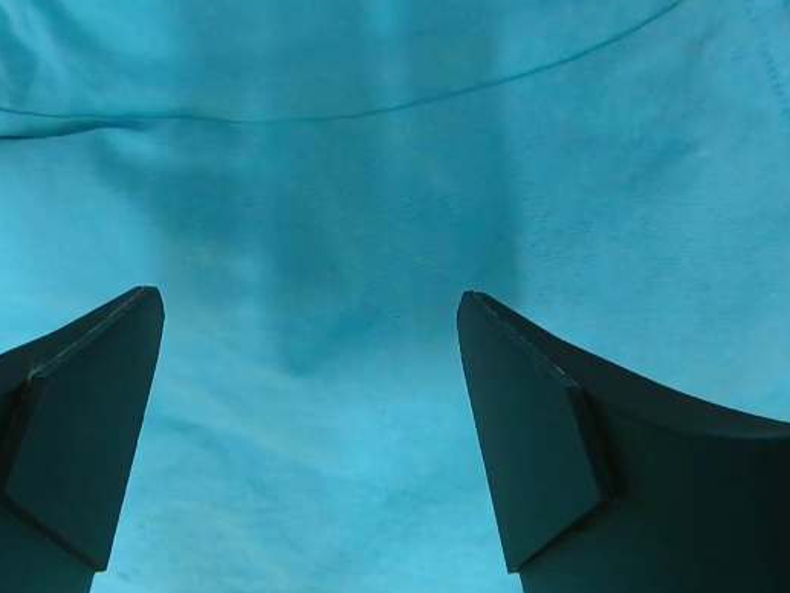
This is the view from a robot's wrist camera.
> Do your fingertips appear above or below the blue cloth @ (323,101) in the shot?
below
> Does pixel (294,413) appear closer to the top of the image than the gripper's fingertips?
no
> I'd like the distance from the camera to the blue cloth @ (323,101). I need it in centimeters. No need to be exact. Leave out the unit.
18
